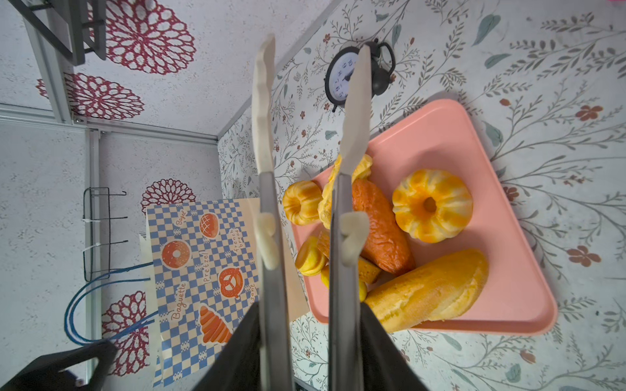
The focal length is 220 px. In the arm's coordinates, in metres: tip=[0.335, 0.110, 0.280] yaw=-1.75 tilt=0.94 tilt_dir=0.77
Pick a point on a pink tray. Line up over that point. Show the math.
Pink tray: pixel (433, 140)
Spot straight below the gripper: (466, 235)
Error right in the picture ≈ -0.034 m
Error up in the picture ≈ 0.117 m
Picture right, in the arm's axes = (cos(yaw), sin(yaw)) = (cos(-1.75), sin(-1.75)) = (-0.178, -0.984)
Picture up, in the arm's axes = (-sin(yaw), cos(yaw)) = (0.984, -0.178)
Move = error right × picture right + error up × picture up = -0.034 × (-0.178, -0.984) + 0.117 × (0.984, -0.178) = (0.121, 0.013) m
Target = tip + move = (0.335, 0.110) + (0.121, 0.013) = (0.456, 0.123) m
Length of the move = √(0.121² + 0.013²) = 0.122 m
Lined up to begin with (within 0.02 m)? 0.122 ≥ 0.02, so no
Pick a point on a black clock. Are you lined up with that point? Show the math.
Black clock: pixel (340, 71)
Spot straight below the gripper: (466, 235)
Error right in the picture ≈ -0.168 m
Error up in the picture ≈ 0.247 m
Picture right, in the arm's axes = (cos(yaw), sin(yaw)) = (cos(-1.75), sin(-1.75)) = (-0.178, -0.984)
Picture up, in the arm's axes = (-sin(yaw), cos(yaw)) = (0.984, -0.178)
Move = error right × picture right + error up × picture up = -0.168 × (-0.178, -0.984) + 0.247 × (0.984, -0.178) = (0.273, 0.121) m
Target = tip + move = (0.335, 0.110) + (0.273, 0.121) = (0.608, 0.231) m
Length of the move = √(0.273² + 0.121²) = 0.299 m
Lined up (within 0.02 m)? 0.299 ≥ 0.02, so no
